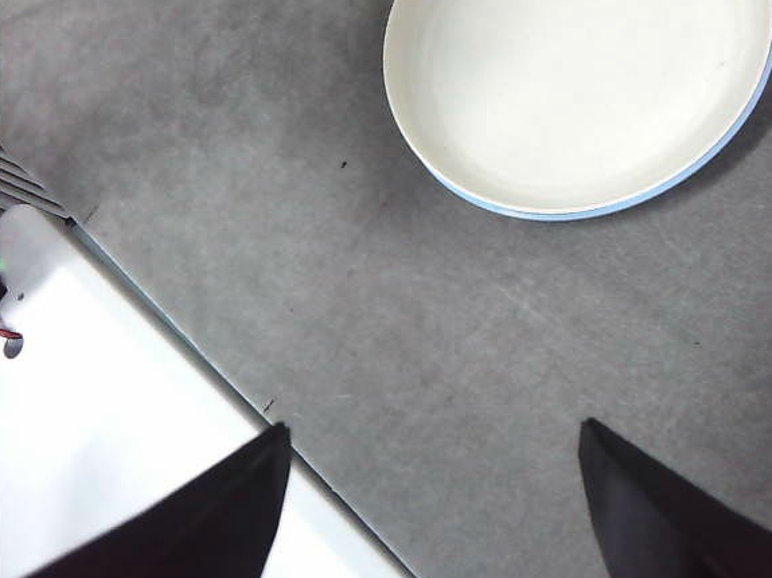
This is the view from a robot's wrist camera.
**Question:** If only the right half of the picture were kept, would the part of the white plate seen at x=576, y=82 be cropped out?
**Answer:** no

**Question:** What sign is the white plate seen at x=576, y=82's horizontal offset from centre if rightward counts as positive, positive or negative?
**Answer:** positive

